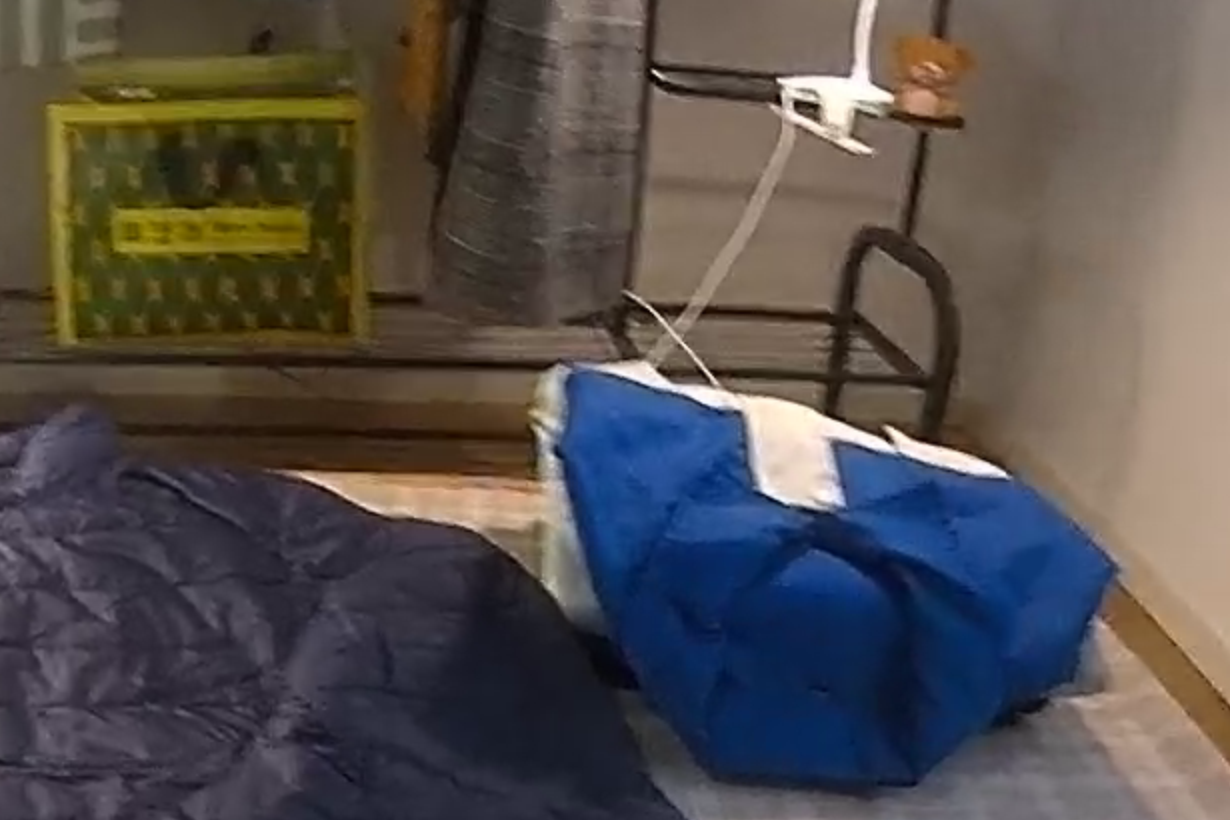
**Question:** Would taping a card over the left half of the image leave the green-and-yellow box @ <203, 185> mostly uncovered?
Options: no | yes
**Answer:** no

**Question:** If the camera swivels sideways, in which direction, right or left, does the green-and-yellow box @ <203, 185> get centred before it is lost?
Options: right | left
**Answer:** left

